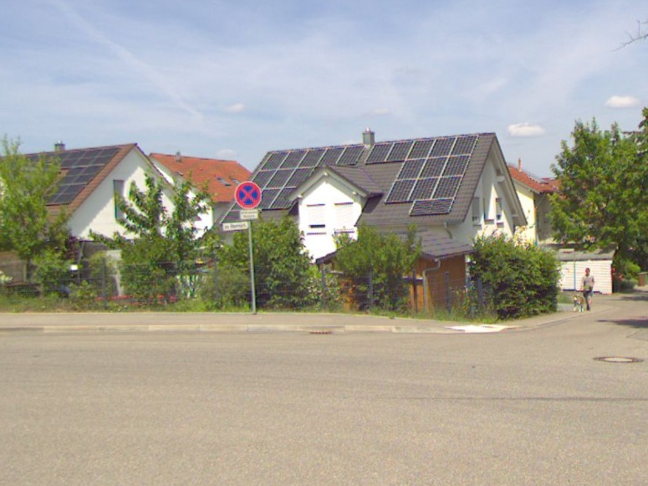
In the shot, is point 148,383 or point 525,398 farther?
point 148,383

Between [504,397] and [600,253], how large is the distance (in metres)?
45.7

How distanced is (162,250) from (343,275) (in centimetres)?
525

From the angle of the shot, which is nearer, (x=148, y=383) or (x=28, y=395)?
(x=28, y=395)

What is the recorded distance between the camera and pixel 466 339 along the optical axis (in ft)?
49.1

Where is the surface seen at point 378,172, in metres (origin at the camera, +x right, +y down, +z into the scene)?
(2.60, -3.13, 38.28)

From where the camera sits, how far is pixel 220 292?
19711mm

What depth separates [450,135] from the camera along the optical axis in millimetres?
38819

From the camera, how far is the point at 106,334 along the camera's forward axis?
15.3 meters

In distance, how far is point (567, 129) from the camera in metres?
54.9

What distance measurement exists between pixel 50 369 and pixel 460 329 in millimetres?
8680

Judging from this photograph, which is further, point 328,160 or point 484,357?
point 328,160

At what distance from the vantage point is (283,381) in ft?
32.3

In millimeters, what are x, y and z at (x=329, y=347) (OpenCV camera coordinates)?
(120, 1625, 13299)

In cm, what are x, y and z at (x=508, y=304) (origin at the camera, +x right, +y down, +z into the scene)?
(605, 193, 2650)

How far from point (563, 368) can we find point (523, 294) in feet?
60.7

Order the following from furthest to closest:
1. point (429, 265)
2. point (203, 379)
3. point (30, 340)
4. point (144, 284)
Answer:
point (429, 265) → point (144, 284) → point (30, 340) → point (203, 379)

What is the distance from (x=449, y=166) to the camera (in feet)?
120

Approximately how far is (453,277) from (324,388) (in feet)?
51.1

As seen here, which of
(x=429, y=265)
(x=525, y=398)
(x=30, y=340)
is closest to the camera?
(x=525, y=398)

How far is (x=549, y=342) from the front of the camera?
14323mm

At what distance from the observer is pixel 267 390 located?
913 cm

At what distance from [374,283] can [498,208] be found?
2319 centimetres
